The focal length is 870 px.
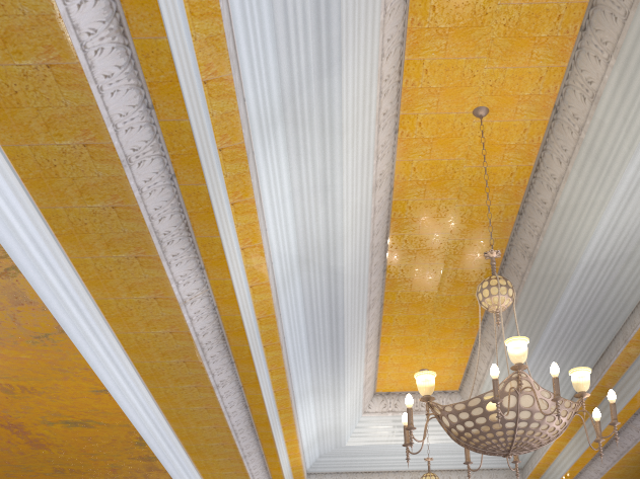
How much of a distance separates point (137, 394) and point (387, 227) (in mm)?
2371

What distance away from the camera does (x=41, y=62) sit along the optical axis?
3236 mm

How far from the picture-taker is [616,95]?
4734 mm

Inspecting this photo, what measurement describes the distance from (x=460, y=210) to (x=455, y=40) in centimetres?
161

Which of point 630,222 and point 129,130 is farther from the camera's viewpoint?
point 630,222

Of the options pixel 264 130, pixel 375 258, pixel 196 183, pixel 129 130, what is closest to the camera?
pixel 129 130

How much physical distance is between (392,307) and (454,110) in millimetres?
2522

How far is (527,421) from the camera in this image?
406 cm

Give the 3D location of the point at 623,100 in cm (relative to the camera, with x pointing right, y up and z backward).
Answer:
(156, 69, -470)

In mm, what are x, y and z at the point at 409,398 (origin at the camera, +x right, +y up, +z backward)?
(442, -779, -4242)

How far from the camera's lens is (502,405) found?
4.05m

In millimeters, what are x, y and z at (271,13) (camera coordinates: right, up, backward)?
(-200, 912, -3926)

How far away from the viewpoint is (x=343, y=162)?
4.87 meters

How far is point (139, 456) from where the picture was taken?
543 centimetres

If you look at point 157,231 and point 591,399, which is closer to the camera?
point 157,231

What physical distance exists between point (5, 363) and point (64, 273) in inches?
32.0

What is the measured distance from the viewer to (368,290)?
6.73 metres

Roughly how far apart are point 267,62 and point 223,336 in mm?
1914

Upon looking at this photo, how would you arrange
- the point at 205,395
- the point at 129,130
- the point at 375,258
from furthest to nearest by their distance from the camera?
the point at 375,258, the point at 205,395, the point at 129,130

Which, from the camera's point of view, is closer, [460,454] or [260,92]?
[260,92]

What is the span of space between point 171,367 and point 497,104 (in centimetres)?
254

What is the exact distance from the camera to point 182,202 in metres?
4.15

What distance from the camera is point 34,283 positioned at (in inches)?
136
